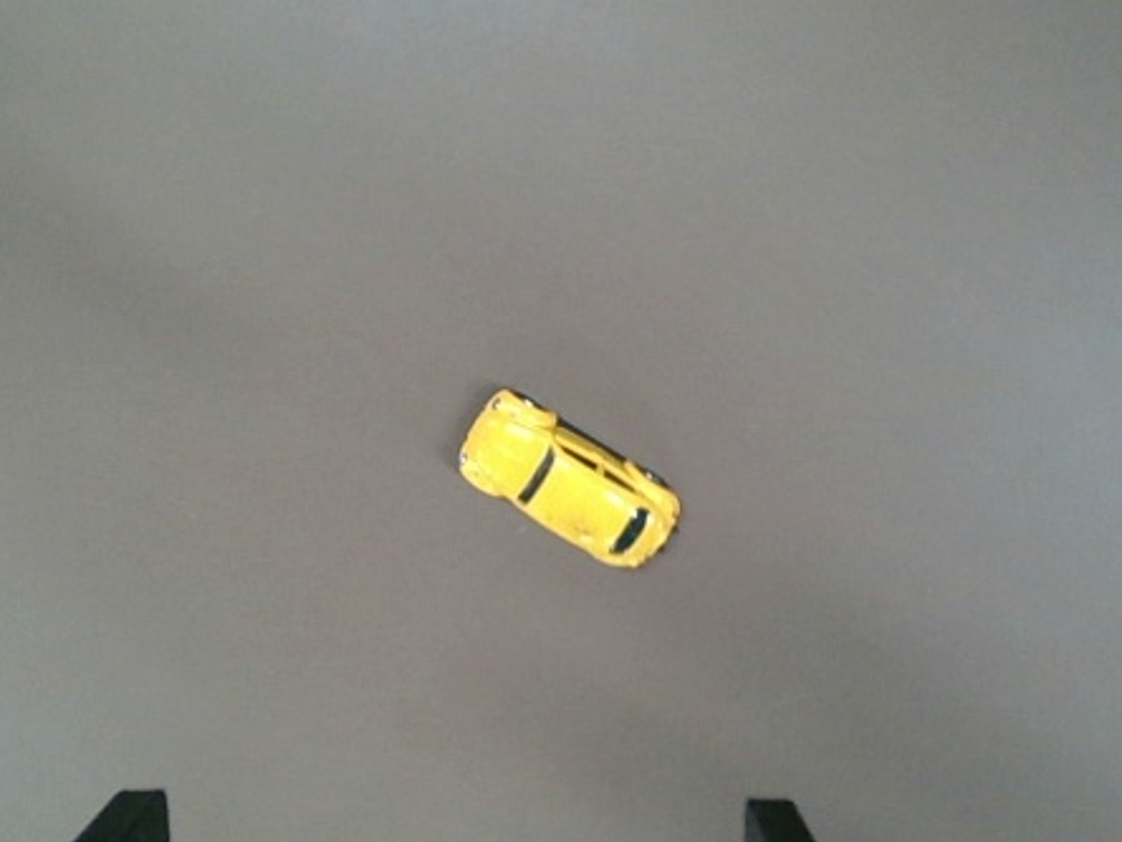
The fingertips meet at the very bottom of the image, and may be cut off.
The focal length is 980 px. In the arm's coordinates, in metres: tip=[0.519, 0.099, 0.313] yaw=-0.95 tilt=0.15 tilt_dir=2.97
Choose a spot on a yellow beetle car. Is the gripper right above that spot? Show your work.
Yellow beetle car: at (526, 456)
Where the gripper would land: (565, 457)
Error right in the image ≈ -0.017 m
Error up in the image ≈ 0.000 m
Image right, in the arm's axes = (cos(yaw), sin(yaw)) = (cos(-0.95), sin(-0.95)) = (0.582, -0.813)
Image up, in the arm's axes = (-sin(yaw), cos(yaw)) = (0.813, 0.582)
Move = error right × image right + error up × image up = -0.017 × (0.582, -0.813) + 0.000 × (0.813, 0.582) = (-0.010, 0.014) m
New position = tip + move = (0.519, 0.099) + (-0.010, 0.014) = (0.509, 0.113) m
Length of the move = √((-0.010)² + 0.014²) = 0.017 m
Lined up (within 0.02 m)? 0.017 < 0.02, so yes
